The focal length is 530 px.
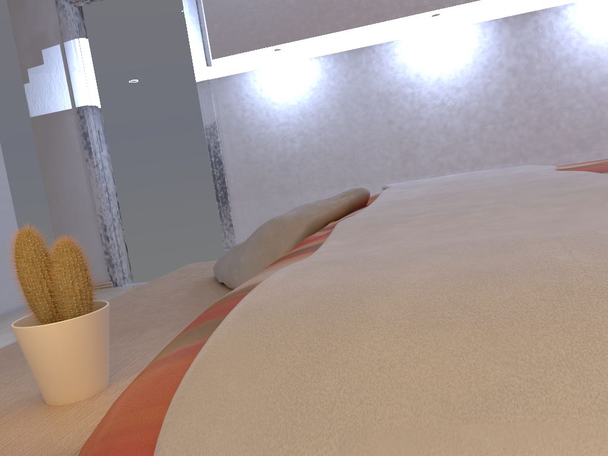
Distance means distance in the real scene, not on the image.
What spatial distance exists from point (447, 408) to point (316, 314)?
0.12 m

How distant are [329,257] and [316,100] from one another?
114 inches

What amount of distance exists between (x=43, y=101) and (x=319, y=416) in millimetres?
4079

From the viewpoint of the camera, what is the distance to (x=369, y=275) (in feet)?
1.39

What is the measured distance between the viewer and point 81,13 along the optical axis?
3.79 metres

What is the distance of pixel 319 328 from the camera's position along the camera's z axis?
360mm

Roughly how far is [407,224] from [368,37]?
2.77 meters

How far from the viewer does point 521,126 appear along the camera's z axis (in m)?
3.06

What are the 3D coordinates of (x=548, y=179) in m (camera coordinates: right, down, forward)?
(0.51, -0.10, 1.10)

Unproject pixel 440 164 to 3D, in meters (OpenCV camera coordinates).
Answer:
(0.83, -0.38, 3.20)

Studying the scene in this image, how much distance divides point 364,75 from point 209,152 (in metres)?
1.13

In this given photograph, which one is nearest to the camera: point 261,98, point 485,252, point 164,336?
point 485,252

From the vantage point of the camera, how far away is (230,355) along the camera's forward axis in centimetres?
36

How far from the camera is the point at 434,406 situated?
0.97 ft

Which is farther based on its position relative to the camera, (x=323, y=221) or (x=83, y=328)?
(x=323, y=221)

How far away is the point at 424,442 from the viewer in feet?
0.92

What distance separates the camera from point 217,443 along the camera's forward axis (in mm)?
313

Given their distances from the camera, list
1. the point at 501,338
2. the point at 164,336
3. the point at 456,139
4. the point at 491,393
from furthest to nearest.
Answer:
the point at 456,139 > the point at 164,336 > the point at 501,338 > the point at 491,393

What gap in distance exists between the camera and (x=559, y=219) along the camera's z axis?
0.56 metres

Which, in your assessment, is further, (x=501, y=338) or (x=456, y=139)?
(x=456, y=139)

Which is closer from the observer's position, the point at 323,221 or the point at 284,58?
the point at 323,221

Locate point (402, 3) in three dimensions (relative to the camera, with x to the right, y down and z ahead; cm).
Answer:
(55, -125, 292)

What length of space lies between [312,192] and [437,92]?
3.21ft
